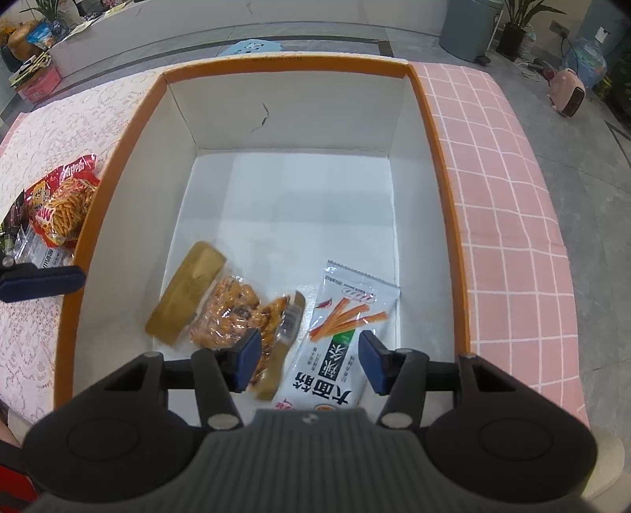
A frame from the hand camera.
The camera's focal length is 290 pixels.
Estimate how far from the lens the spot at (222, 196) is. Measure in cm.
About 27.2cm.
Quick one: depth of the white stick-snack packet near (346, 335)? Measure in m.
About 0.216m.
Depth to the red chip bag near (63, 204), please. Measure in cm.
About 22.2cm.
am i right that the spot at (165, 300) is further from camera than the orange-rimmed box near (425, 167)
Yes.
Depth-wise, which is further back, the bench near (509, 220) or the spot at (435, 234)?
The bench near (509, 220).
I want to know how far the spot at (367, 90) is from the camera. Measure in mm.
About 208mm.
